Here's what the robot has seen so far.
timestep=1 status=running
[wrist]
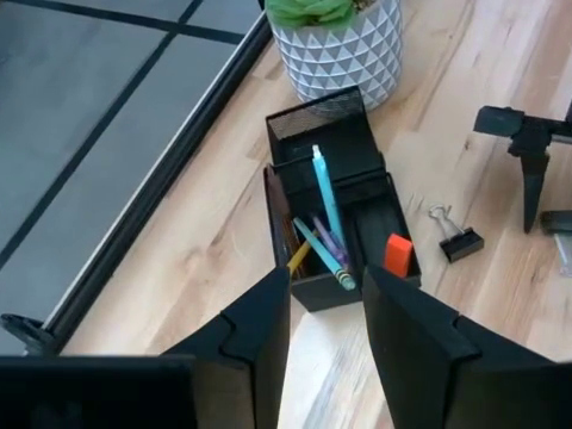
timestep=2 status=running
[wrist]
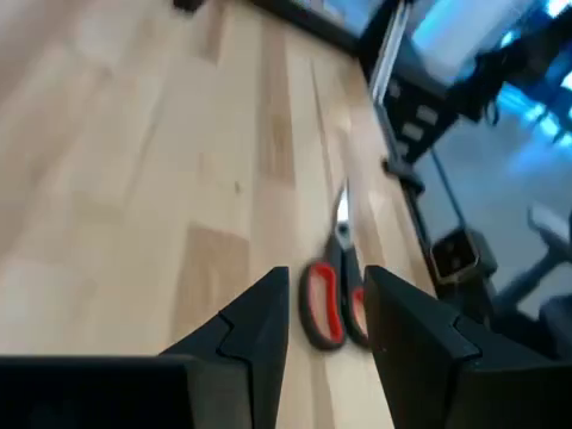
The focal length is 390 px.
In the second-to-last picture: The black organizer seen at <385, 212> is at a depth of 37 cm.
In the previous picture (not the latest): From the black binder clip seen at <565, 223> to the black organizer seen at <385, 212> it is 15 cm.
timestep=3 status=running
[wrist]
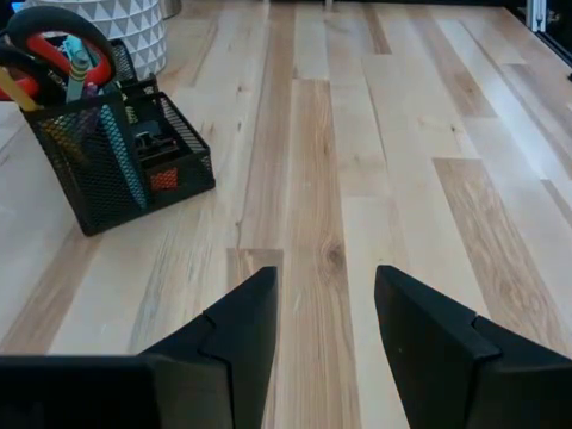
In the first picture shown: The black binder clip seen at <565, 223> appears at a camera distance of 32 cm.
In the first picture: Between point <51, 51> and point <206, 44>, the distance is 114 cm.
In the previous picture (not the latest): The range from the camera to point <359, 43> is 66 cm.
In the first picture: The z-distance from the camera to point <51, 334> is 41 cm.
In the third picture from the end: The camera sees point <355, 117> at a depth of 43 cm.
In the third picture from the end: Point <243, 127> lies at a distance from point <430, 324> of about 45 cm.
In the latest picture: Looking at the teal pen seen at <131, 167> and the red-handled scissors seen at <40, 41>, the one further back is the teal pen.
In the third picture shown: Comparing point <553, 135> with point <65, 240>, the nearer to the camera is point <65, 240>.
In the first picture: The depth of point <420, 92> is 44 cm.
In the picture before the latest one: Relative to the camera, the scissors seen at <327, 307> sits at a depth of 28 cm.
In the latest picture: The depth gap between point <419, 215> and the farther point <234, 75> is 16 cm.
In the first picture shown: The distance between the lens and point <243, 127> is 49 cm.
